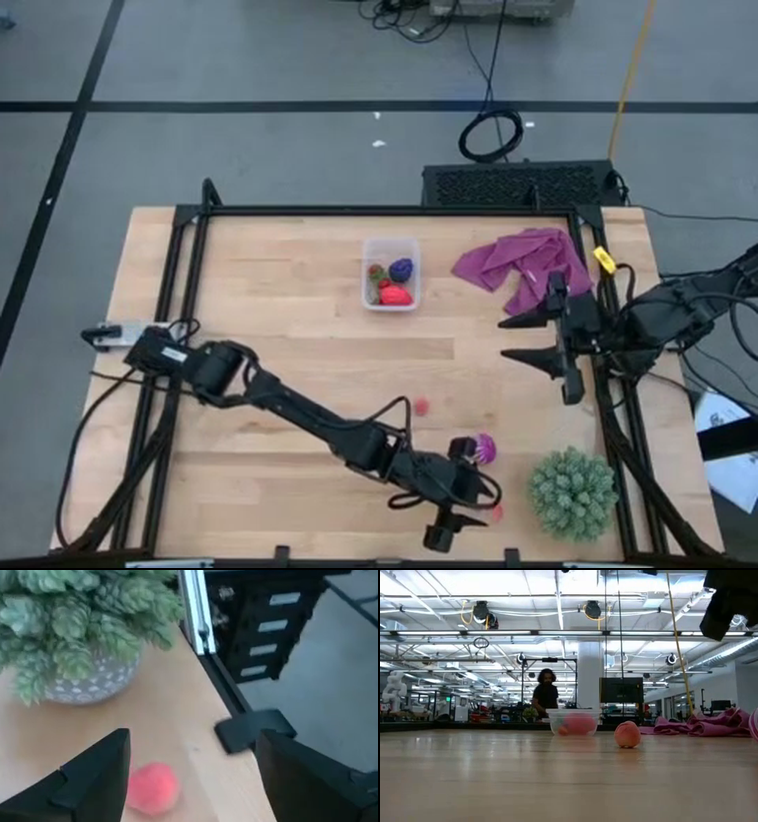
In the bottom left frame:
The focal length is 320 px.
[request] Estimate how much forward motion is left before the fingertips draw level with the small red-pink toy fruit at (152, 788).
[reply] Something like 5.2 cm.
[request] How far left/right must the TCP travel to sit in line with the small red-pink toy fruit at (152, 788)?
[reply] That's 1.9 cm left.
